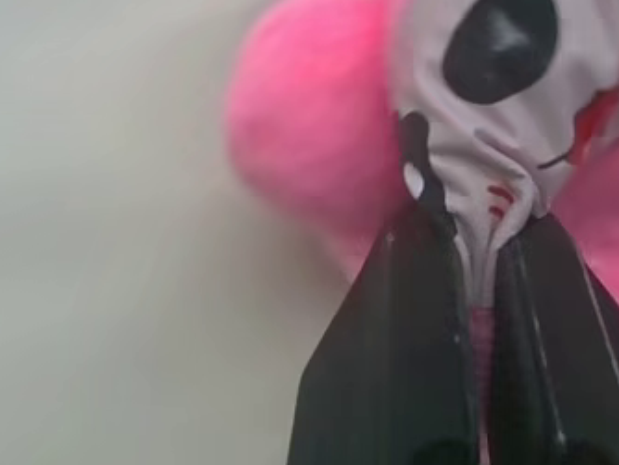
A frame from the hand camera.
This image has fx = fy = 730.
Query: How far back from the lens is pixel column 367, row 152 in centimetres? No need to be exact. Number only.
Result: 9
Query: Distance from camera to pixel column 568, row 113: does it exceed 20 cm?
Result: No.
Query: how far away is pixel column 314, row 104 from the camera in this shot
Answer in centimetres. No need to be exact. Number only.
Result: 9
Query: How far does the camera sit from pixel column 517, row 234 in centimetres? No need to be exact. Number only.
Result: 8
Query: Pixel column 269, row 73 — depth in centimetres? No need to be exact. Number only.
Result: 9
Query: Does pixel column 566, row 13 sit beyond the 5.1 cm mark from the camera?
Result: Yes.
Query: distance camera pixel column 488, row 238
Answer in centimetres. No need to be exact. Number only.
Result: 8
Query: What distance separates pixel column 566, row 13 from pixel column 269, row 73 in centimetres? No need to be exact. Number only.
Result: 4
